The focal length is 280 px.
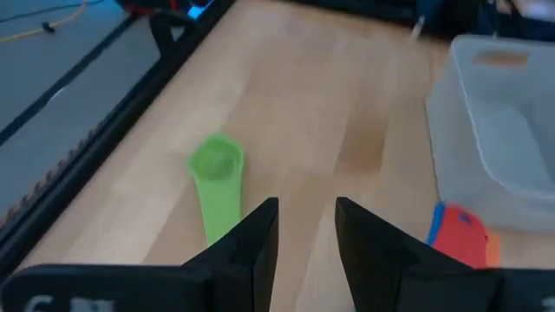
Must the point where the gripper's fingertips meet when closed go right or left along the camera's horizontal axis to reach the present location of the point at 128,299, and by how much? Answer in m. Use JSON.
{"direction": "left", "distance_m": 0.030}

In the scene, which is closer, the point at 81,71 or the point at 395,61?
the point at 395,61

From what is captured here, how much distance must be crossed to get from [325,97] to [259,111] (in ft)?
0.293

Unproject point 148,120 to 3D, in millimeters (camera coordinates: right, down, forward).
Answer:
(-159, -47, 339)

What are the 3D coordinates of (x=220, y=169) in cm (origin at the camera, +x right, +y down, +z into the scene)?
(-6.2, 1.1, 29.6)

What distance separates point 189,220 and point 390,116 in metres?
0.267

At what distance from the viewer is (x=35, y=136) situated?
1422 millimetres

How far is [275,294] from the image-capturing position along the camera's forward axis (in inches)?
9.36

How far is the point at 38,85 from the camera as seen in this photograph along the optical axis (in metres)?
1.642

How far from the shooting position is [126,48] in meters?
1.836

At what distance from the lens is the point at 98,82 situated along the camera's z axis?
65.13 inches

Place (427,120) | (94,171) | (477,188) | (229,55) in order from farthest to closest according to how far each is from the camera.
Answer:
(229,55), (427,120), (94,171), (477,188)

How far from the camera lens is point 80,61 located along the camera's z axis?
1747mm

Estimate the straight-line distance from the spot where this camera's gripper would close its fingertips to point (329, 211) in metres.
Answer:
0.179

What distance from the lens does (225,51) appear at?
0.415 meters

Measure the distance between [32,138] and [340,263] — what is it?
1767 mm

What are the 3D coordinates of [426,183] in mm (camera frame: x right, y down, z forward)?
(158, 26, 301)

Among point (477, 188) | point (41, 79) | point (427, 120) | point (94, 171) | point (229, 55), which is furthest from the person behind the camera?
point (41, 79)

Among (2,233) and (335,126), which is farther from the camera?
(335,126)

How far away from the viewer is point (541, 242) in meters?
0.268

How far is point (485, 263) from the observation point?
7.56 inches

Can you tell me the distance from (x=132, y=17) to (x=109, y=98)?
0.836 m

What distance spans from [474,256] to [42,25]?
8.915 feet

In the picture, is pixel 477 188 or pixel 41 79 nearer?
pixel 477 188

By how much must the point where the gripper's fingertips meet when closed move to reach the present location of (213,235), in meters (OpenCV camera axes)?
(-0.069, 0.049, 0.142)

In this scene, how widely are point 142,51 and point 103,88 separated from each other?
0.376 metres

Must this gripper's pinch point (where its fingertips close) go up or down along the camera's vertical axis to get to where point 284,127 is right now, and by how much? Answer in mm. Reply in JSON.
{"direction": "up", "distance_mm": 57}
